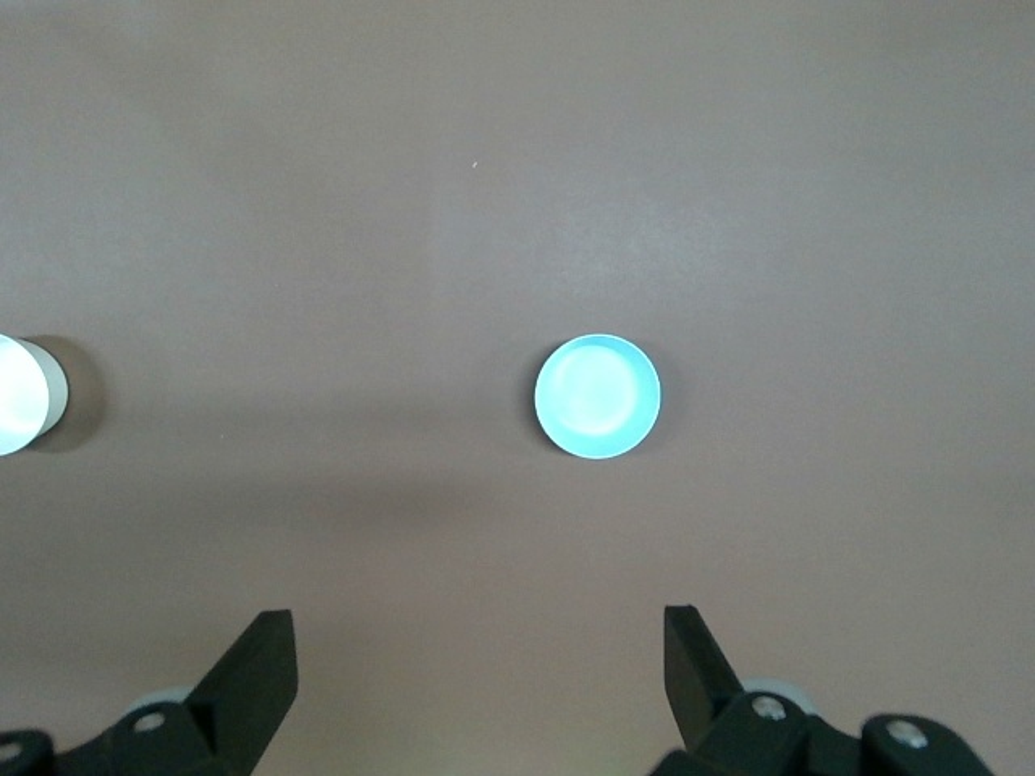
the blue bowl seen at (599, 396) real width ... 12.4 cm
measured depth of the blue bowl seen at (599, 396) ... 63.6 cm
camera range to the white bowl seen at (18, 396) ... 59.5 cm
